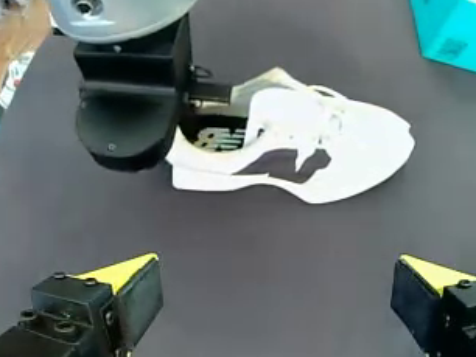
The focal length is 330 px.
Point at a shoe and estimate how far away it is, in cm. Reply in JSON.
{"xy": [310, 142], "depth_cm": 31.2}
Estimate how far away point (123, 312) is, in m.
0.077
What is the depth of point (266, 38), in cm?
47.2
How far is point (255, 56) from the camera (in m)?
0.454
